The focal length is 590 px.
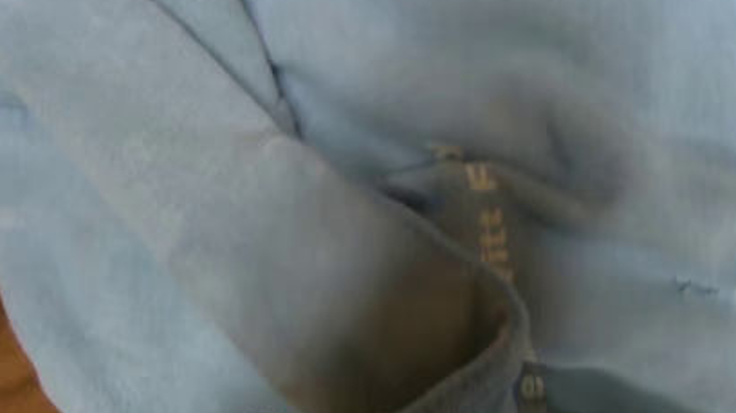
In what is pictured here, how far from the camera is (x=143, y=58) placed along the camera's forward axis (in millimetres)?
128

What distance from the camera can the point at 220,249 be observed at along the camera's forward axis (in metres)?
0.12

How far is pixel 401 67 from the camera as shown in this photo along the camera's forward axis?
125 millimetres

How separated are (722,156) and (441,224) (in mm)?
59

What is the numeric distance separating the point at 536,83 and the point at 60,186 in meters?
0.10

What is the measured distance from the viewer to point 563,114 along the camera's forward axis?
11.8 centimetres

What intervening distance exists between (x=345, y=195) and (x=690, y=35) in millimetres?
76

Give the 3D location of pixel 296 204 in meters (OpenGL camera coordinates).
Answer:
(-0.014, 0.000, -0.122)

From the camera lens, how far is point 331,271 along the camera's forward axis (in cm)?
11.9

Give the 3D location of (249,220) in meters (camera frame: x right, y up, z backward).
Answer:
(-0.024, -0.003, -0.122)

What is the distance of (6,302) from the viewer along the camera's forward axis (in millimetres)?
139

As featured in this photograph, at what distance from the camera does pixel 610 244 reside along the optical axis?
11.5 cm

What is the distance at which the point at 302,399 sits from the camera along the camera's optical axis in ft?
0.38

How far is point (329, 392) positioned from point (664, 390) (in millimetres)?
68

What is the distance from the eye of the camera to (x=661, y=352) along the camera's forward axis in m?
0.11

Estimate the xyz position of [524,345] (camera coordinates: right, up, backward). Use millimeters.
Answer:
(31, -28, -114)

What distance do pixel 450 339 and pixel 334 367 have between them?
2.4 centimetres

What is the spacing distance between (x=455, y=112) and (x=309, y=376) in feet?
0.20
